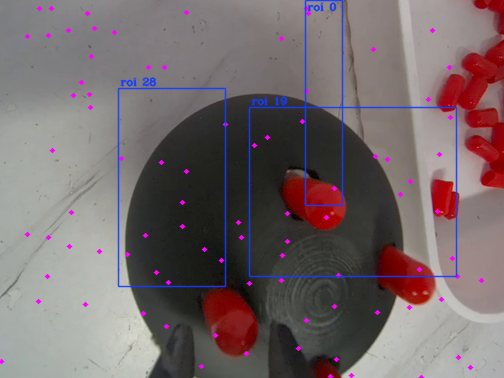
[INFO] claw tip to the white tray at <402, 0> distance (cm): 15.5
